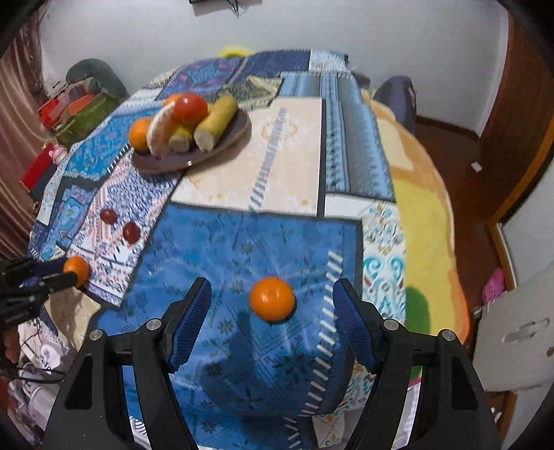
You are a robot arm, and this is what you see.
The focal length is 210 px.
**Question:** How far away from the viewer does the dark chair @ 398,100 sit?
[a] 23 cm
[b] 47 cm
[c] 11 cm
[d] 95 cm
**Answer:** d

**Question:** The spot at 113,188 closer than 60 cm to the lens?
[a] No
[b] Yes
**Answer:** b

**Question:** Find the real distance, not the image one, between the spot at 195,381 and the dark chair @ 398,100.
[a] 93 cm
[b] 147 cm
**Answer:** b

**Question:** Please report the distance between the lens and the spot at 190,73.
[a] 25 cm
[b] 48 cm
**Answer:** b

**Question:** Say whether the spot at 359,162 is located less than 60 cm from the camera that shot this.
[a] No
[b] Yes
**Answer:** b

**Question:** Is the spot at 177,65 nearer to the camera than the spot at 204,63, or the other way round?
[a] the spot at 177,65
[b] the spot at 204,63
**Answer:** b

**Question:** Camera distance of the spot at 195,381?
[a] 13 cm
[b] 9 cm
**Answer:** a

